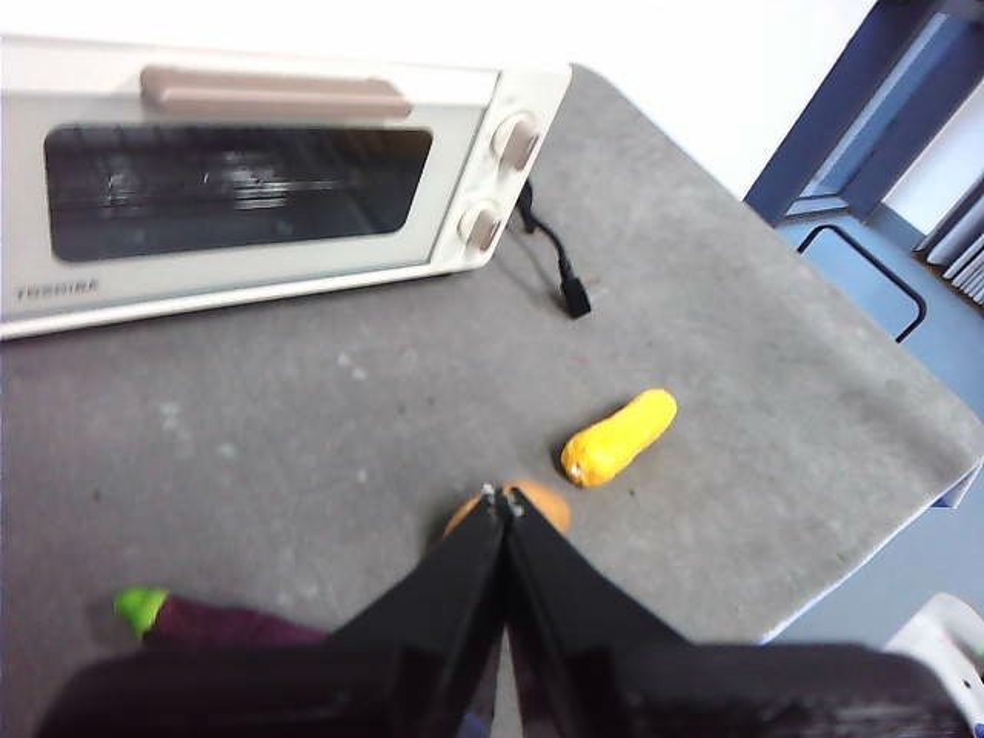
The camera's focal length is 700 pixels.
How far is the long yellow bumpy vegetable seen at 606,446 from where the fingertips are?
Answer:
It's 15.0in.
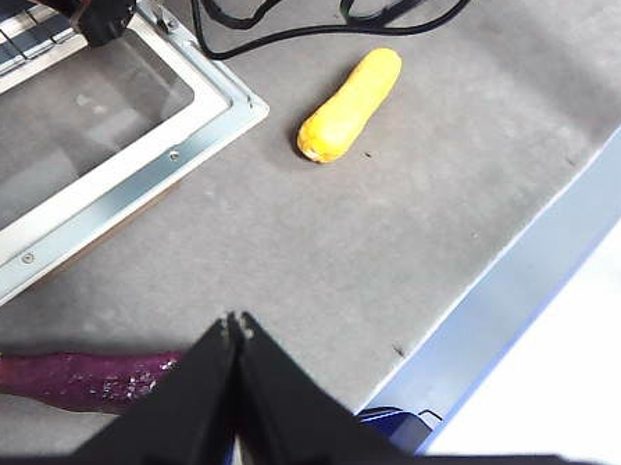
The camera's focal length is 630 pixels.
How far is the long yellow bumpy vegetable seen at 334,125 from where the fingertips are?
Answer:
It's 15.2in.
